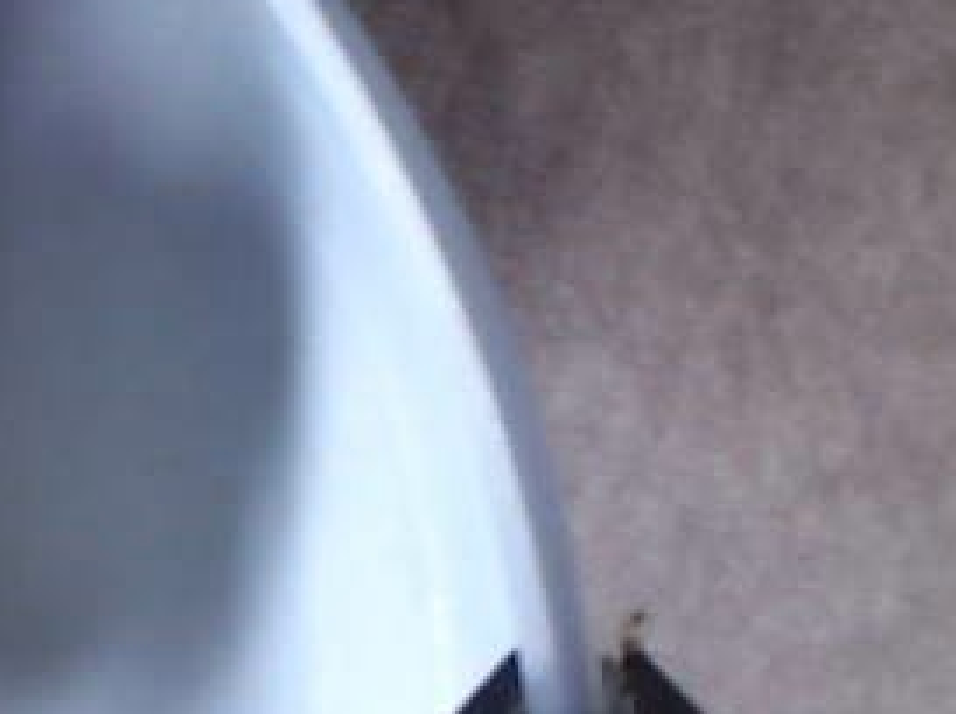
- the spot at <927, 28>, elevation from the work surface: 0.0 cm
